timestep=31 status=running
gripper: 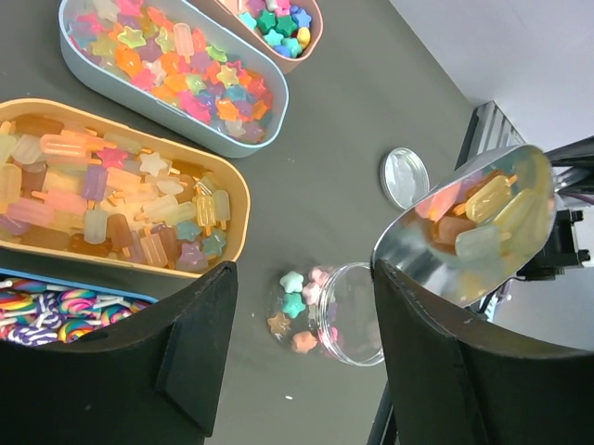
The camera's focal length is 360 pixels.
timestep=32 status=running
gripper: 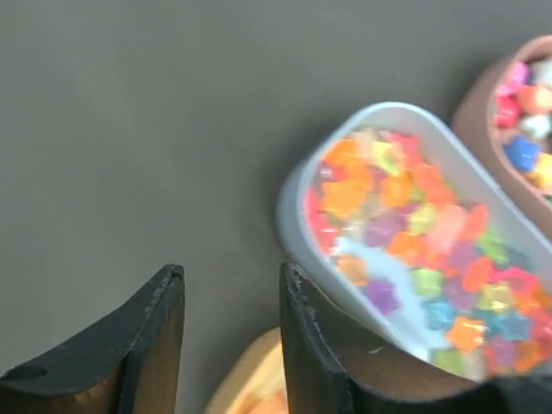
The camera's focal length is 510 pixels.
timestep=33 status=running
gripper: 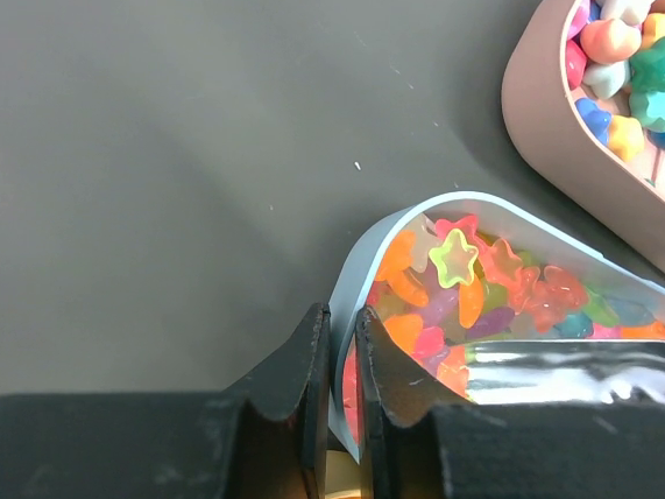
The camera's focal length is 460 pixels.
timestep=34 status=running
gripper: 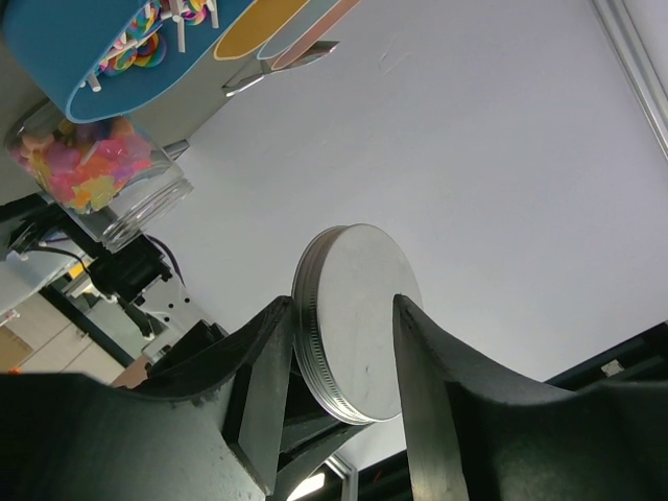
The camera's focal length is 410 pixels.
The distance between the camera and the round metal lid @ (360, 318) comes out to 15.4 centimeters.
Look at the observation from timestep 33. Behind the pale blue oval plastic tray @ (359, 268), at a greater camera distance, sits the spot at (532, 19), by 4.7 centimeters.
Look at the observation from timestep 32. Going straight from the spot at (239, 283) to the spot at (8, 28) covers 18.3 centimeters.
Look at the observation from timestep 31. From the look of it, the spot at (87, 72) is 27.2 centimeters from the camera.
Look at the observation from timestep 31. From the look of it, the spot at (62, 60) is 29.0 centimeters from the camera.
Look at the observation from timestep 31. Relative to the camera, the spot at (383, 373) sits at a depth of 42.7 centimeters.
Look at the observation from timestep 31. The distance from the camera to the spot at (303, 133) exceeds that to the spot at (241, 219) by 10.0 centimeters.
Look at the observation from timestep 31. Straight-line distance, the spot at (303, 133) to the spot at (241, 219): 15.1 centimeters.
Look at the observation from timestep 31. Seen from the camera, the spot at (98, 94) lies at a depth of 30.0 centimeters.
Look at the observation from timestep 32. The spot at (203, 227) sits 27.5 centimeters from the camera.
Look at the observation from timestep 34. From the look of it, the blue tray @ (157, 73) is 25.9 centimeters from the camera.
